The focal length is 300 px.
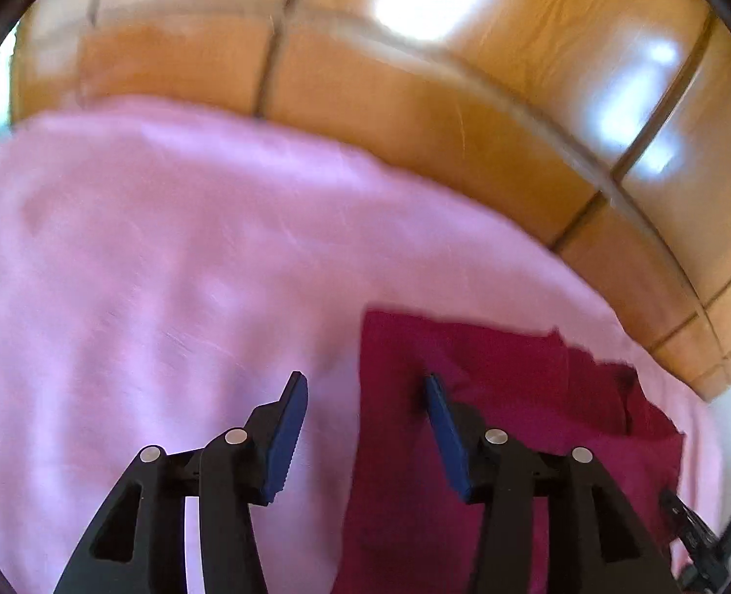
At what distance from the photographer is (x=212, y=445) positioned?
6.8 cm

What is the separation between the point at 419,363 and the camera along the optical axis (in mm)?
144

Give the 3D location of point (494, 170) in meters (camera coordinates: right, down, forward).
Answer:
(0.138, -0.136, 0.283)

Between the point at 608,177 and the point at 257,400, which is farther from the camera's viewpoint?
the point at 608,177

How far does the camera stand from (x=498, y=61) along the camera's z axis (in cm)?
19.9

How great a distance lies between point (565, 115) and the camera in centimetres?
21.6

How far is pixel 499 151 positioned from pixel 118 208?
1.130ft

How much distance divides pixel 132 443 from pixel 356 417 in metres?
0.106

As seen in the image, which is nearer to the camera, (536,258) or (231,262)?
(231,262)

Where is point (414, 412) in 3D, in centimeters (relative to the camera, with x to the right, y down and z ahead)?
(2.2, 5.2, 12.8)

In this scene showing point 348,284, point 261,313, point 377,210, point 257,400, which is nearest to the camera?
point 257,400

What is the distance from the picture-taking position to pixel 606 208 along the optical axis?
26.9 centimetres

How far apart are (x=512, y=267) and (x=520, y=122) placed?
151 millimetres

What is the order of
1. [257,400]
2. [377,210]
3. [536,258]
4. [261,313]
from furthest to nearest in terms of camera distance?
1. [536,258]
2. [377,210]
3. [261,313]
4. [257,400]

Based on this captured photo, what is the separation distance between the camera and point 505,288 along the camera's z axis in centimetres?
24.4

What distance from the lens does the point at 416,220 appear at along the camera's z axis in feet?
0.831

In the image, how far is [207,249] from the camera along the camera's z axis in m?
0.159

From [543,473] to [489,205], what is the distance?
1.010 ft

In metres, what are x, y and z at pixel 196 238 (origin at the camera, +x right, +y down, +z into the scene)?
(-0.103, -0.036, 0.161)

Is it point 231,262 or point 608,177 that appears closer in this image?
point 231,262

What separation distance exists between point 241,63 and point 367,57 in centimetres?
13.6

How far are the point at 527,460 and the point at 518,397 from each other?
0.098 meters

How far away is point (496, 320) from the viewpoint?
21.3 centimetres
